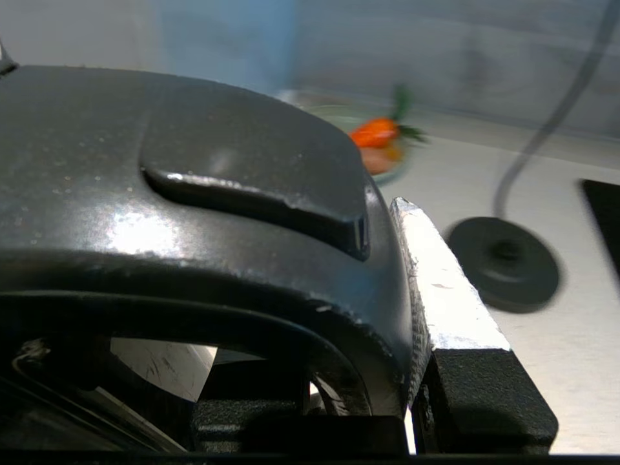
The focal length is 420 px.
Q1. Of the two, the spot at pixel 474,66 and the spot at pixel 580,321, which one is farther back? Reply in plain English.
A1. That's the spot at pixel 474,66.

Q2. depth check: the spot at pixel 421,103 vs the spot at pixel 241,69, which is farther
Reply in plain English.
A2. The spot at pixel 421,103 is the farther one.

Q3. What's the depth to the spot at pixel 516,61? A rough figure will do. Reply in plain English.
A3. The camera is 627 mm from the spot at pixel 516,61.

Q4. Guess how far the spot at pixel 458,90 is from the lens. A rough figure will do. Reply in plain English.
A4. Estimated at 634 mm.

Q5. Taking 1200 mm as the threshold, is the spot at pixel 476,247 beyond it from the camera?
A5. No

